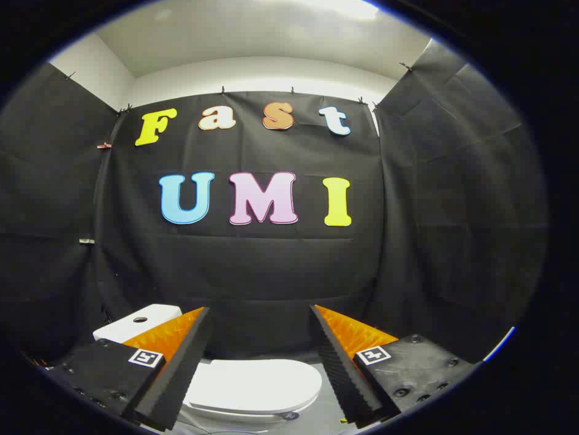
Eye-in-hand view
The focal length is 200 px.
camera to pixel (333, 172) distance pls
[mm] 1167 millimeters
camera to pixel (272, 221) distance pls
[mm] 986 millimeters
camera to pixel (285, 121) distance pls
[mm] 1235 millimeters
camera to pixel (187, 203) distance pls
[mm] 915 millimeters
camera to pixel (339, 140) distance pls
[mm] 1265 millimeters
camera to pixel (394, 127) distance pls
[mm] 1144 millimeters
